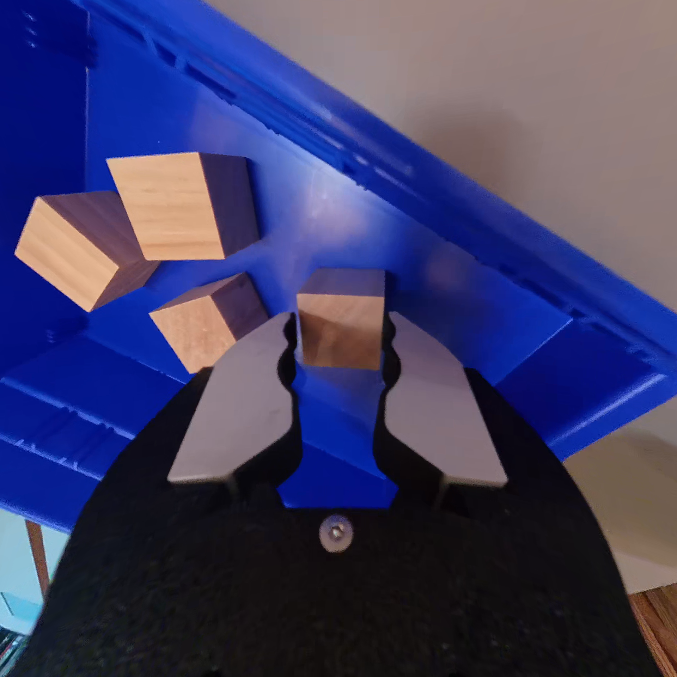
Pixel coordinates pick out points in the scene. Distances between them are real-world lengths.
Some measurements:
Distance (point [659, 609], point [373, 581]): 835 mm.
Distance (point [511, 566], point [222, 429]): 64 mm.
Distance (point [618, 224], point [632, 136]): 34 mm.
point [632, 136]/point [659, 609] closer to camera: Point [632, 136].
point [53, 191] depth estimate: 141 mm.
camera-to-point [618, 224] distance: 129 mm.
